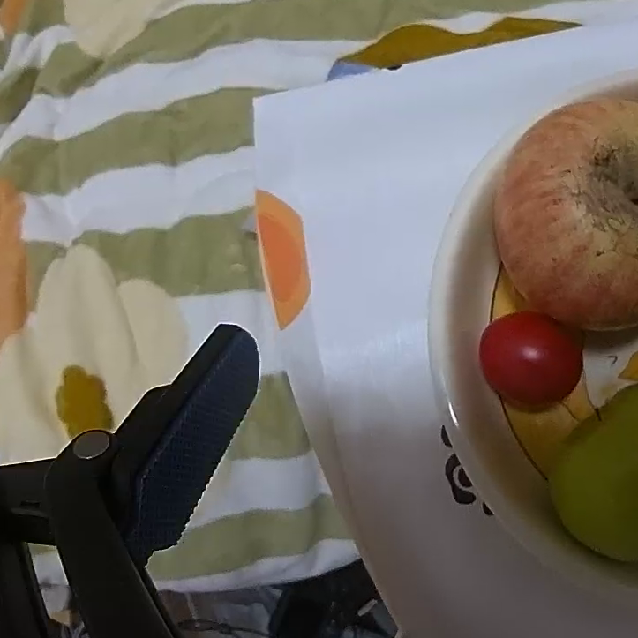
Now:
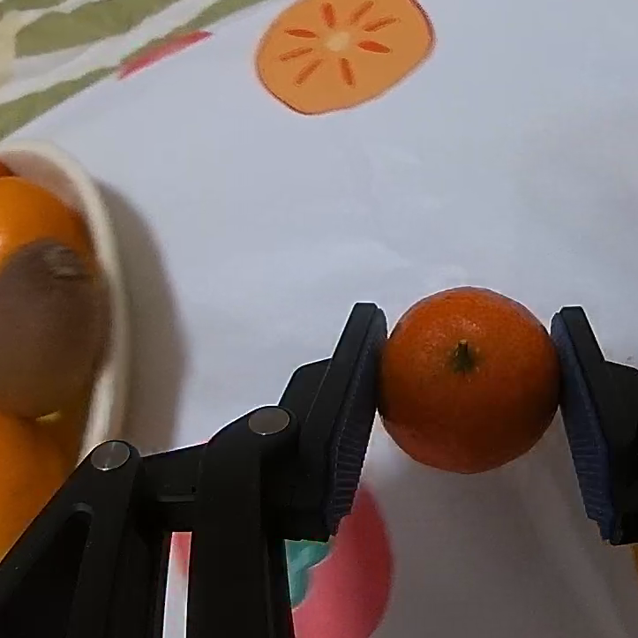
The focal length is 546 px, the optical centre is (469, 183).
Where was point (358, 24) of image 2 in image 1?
out of view
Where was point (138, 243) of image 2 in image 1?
out of view
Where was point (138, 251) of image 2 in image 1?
out of view
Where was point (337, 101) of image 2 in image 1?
out of view
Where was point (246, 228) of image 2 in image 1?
out of view
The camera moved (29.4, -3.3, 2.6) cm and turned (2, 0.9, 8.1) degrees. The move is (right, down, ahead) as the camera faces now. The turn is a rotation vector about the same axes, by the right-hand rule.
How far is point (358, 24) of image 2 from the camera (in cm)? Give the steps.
In image 1: out of view, so can't triangulate
Estimated depth ≈ 24.3 cm
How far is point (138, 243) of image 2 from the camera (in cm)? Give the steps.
In image 1: out of view, so can't triangulate
Estimated depth ≈ 19.1 cm
